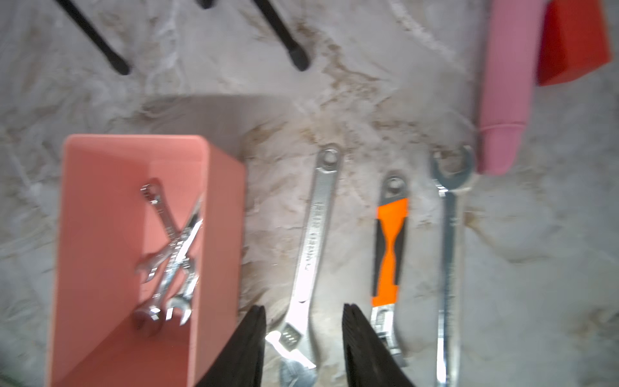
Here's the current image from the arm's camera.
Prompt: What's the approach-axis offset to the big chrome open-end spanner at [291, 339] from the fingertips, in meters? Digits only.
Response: 0.078

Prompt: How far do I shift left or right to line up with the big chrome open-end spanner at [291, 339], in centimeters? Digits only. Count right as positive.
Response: -1.6

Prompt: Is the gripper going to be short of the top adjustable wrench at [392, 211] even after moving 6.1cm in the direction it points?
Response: yes

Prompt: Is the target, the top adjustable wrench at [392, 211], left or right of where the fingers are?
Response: right

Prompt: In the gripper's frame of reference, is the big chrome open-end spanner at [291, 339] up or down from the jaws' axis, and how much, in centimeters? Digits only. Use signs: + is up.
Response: -14.4

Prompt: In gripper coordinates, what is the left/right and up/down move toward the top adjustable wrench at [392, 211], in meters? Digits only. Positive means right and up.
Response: 0.083, -0.021

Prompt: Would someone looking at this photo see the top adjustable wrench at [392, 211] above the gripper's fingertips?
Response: yes

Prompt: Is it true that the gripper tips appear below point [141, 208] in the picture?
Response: yes

